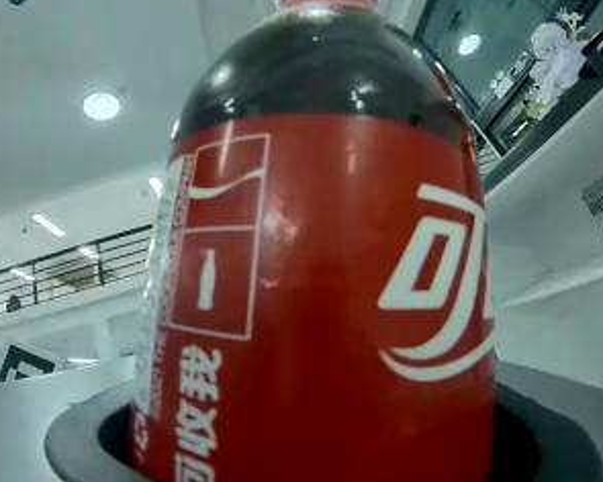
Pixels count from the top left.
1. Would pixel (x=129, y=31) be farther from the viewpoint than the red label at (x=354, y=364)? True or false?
True
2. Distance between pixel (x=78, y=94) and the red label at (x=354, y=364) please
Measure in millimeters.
5972
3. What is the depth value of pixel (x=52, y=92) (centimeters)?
384.7
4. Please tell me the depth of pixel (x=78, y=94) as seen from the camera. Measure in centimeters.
411.6
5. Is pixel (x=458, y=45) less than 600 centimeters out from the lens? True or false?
True
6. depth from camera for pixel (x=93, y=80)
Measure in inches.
159.0
